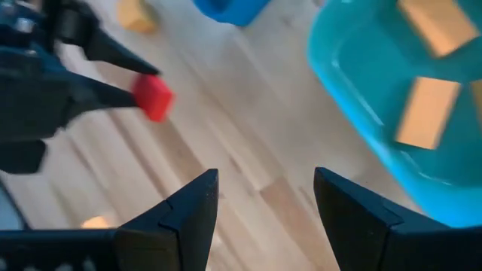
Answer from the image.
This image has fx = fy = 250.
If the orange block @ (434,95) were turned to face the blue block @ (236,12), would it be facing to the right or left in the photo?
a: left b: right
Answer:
a: left
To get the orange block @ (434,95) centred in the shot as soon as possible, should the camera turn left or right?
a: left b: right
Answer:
b: right
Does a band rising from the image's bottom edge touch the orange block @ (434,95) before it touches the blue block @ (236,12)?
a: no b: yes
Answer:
b: yes
